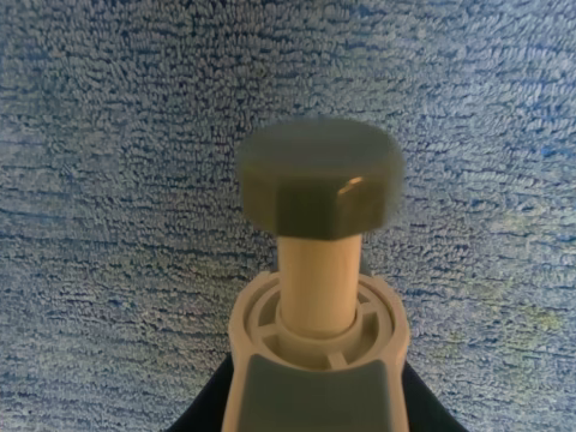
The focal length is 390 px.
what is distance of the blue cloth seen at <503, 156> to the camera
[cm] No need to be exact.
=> Maybe 9 centimetres.
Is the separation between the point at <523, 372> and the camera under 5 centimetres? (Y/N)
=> N
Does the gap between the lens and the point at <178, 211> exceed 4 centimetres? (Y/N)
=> Y
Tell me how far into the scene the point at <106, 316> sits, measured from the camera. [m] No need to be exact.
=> Looks like 0.12 metres.
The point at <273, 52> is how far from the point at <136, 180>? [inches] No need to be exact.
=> Best guess: 2 inches.
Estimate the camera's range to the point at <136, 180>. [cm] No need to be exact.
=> It's 11 centimetres away.
